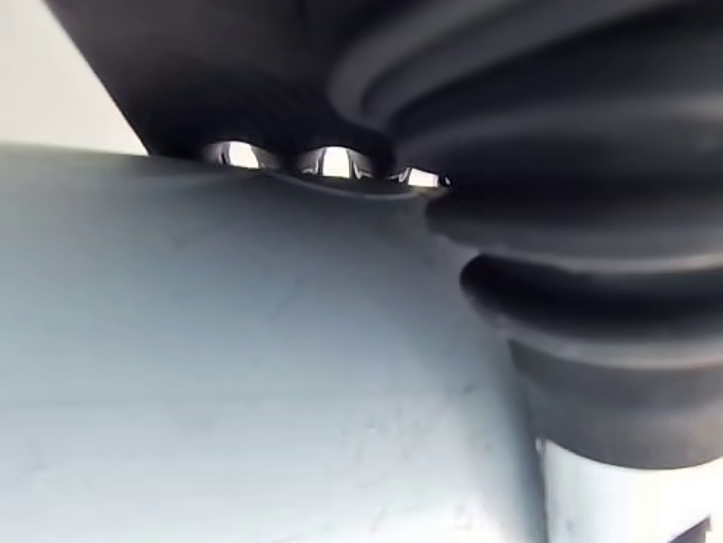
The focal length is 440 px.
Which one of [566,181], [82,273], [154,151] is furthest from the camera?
[154,151]

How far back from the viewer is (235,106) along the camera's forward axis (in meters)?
0.088

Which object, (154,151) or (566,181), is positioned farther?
(154,151)

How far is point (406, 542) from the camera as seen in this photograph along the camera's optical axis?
77 millimetres

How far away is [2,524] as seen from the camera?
6.5 cm

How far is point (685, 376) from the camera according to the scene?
2.25 inches

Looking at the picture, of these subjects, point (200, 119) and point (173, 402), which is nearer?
point (173, 402)

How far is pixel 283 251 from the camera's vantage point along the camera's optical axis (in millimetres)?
84

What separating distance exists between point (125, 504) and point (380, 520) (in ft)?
0.133

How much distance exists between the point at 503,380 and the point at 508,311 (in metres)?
0.027

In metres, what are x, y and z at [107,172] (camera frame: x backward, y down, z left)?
(-0.085, -0.017, 0.044)

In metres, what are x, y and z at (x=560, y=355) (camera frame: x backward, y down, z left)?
(-0.060, 0.012, -0.029)

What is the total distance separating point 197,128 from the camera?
98 millimetres

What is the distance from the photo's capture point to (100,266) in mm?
77

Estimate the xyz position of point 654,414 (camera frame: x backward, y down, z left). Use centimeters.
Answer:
(-6.0, 2.1, -4.3)

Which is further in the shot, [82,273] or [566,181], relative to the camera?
[82,273]

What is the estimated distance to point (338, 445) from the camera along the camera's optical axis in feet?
0.246

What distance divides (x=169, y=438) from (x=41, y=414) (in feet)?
0.059

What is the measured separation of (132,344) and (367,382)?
3.8 centimetres

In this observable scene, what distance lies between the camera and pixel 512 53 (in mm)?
50

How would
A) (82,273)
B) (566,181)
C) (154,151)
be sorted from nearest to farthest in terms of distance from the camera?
(566,181), (82,273), (154,151)

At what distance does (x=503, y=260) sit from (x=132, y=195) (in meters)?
0.065

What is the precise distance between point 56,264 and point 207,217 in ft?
0.079
